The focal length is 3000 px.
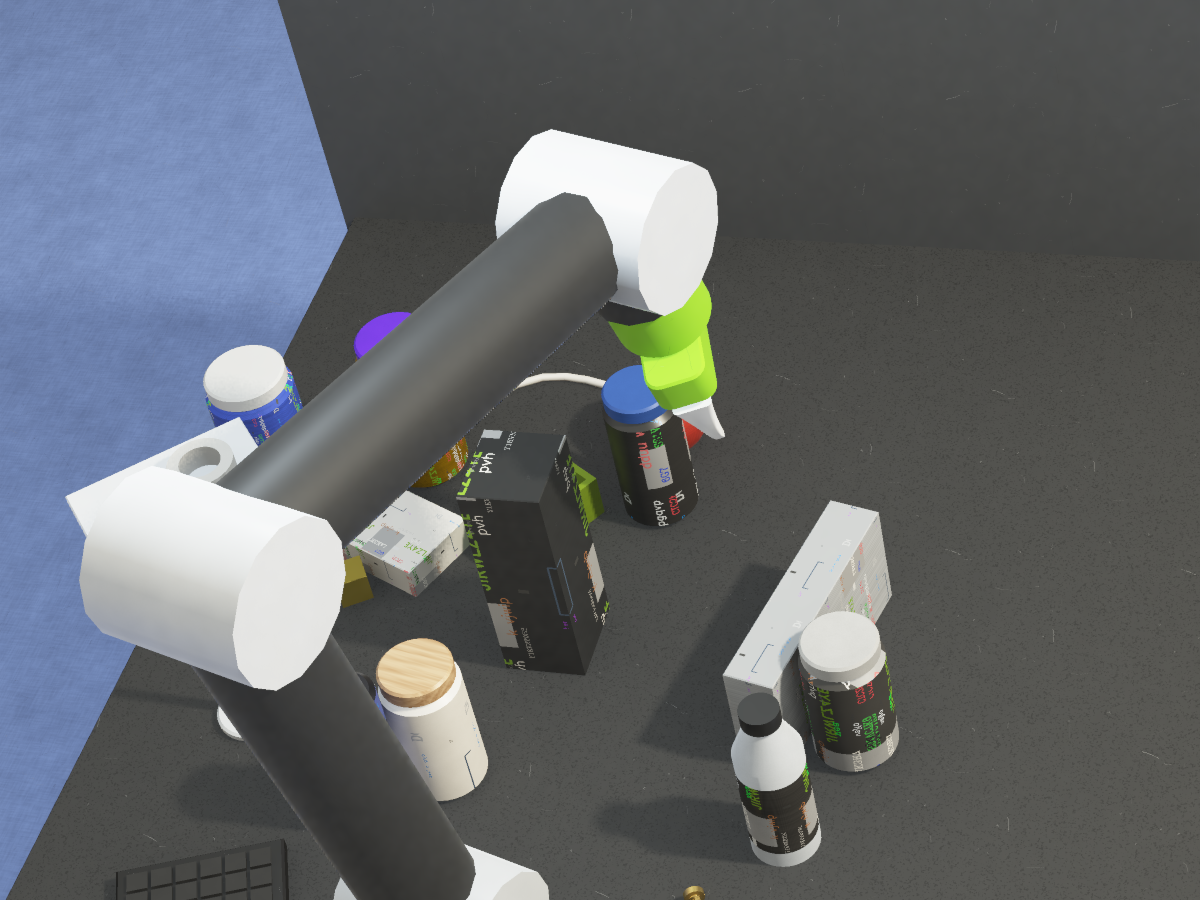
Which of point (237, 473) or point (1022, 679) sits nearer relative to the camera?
point (237, 473)

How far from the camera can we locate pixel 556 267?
1.935 metres

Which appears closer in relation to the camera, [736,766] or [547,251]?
[547,251]

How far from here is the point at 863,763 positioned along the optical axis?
2210 mm

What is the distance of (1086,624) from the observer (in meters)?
2.287

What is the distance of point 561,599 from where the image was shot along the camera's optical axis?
2.281 metres

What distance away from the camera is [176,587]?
1690 mm

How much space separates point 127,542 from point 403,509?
767mm

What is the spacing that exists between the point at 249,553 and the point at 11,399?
6.815ft

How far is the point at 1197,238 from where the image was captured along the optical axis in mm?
2541

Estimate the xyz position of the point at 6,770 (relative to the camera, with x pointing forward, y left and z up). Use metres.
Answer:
(3.233, 0.640, -0.346)

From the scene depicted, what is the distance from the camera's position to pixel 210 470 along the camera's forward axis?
87.18 inches

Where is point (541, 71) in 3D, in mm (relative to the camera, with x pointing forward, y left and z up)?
(2616, 51, 330)

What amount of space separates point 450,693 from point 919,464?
47.0 centimetres

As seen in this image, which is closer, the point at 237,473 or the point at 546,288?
the point at 237,473

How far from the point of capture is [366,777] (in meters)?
1.868

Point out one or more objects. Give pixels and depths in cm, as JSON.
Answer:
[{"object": "jar", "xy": [847, 691], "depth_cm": 215.4}]

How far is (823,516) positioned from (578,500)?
0.615 feet
